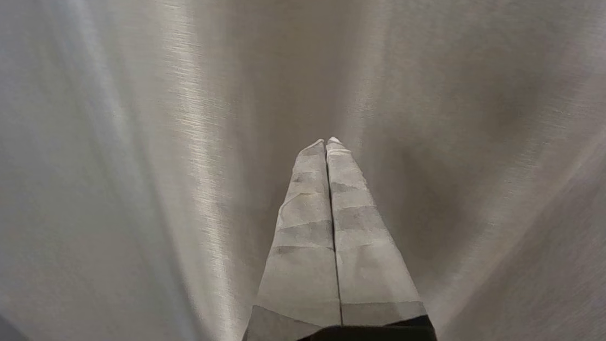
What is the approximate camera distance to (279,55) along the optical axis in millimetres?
150

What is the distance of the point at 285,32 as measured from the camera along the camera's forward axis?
0.145m

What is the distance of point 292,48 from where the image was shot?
0.148 metres

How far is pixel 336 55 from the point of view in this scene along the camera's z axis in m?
0.146

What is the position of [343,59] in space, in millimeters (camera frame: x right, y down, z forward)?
(17, -46, 147)

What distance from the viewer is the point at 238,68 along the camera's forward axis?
155 millimetres

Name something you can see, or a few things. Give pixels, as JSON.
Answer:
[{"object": "curtains", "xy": [125, 151]}]

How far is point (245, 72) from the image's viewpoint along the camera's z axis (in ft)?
0.512

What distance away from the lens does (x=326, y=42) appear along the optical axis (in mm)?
145

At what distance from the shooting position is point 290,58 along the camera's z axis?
0.150 meters
